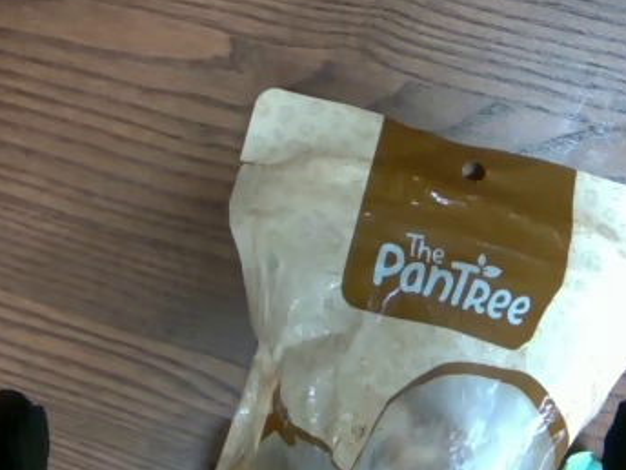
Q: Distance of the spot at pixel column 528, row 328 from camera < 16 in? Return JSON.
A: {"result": true}
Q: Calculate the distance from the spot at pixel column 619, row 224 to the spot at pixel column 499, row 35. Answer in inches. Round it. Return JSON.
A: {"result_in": 3}
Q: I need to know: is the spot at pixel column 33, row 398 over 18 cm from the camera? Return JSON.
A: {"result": true}
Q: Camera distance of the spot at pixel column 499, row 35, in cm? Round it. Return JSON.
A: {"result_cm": 20}
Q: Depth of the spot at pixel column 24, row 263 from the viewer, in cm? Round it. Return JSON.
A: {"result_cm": 24}
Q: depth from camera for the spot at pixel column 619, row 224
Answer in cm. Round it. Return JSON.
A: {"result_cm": 20}
